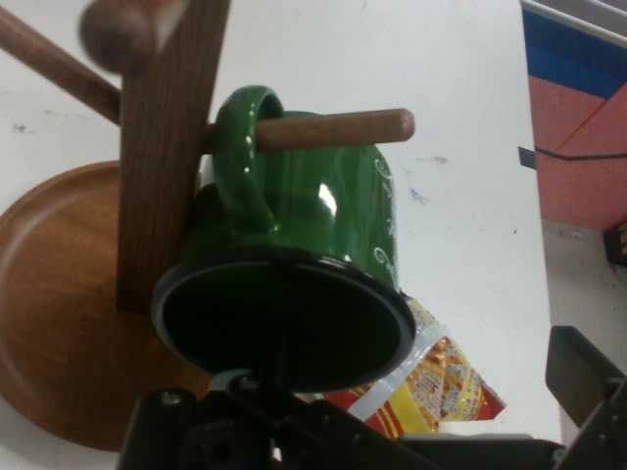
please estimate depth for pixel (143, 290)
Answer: 25.5cm
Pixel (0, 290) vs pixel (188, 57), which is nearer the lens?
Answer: pixel (188, 57)
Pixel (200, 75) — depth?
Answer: 14.9cm
